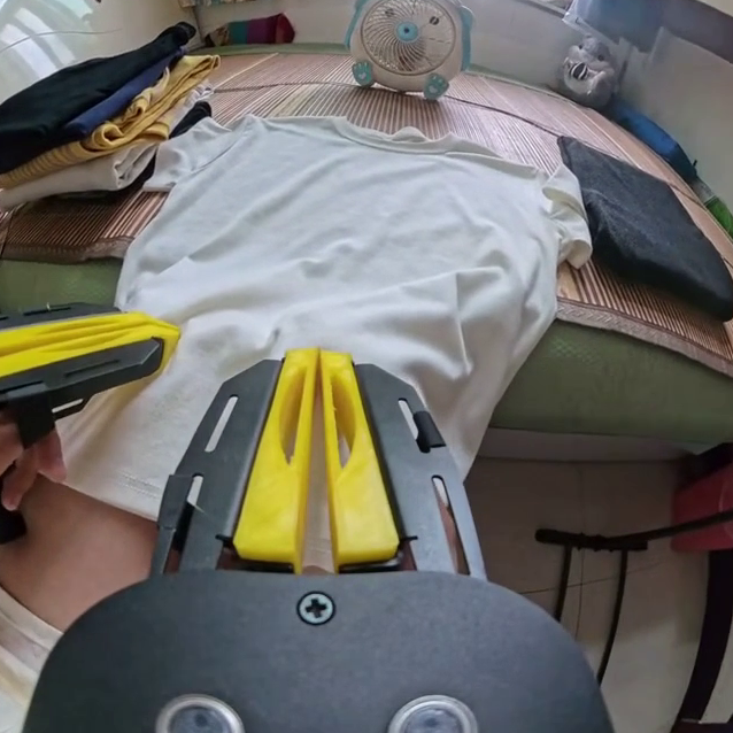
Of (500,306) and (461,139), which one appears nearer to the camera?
(500,306)

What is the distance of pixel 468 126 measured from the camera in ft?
1.865

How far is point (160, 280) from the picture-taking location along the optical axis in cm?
27.8

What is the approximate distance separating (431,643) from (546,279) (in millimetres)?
370

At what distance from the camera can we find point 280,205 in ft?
1.180

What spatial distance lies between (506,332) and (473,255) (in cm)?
10.2

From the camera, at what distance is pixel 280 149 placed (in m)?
0.429

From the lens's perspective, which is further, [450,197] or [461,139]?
[461,139]

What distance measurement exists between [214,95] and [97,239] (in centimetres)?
64.5

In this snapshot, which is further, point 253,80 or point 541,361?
point 253,80

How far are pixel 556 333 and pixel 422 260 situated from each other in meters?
0.168

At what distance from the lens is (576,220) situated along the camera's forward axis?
1.174 feet

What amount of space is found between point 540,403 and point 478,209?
261 mm

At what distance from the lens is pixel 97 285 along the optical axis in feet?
0.991

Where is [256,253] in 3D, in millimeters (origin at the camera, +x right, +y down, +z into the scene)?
(-116, -122, 319)

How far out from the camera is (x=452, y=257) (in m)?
0.339

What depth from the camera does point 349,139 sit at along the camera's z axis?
0.464m

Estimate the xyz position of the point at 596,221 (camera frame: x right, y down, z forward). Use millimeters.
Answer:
(307, -186, 341)

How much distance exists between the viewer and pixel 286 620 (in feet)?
0.138

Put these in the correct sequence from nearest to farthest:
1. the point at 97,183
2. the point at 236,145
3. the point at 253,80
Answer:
the point at 97,183
the point at 236,145
the point at 253,80

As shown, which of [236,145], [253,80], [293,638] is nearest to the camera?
[293,638]

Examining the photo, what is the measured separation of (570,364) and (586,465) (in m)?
0.691

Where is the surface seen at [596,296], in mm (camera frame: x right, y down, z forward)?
(283, -82, 336)
